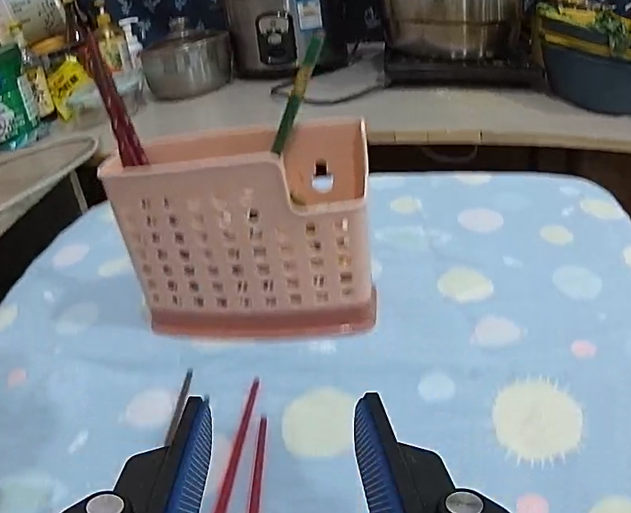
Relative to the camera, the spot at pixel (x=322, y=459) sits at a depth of two hundred eighty millimetres.
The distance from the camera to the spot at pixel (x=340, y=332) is three hundred sixty-nine millimetres.
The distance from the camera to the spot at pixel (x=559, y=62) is six hundred eighty-six millimetres.
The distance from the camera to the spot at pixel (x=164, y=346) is three hundred eighty millimetres.
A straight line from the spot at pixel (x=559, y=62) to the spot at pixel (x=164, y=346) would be seven hundred twelve millimetres long.
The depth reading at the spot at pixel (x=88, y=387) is three hundred forty-nine millimetres.
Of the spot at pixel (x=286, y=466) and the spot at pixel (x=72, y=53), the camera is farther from the spot at pixel (x=72, y=53).
